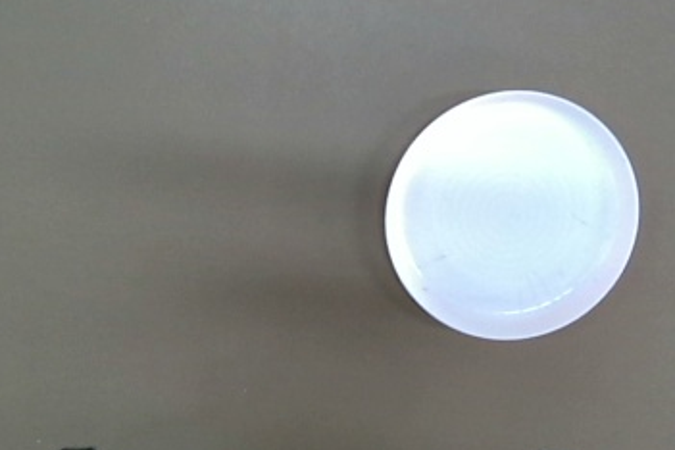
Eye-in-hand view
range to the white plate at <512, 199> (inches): 21.7
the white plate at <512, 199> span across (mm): 186
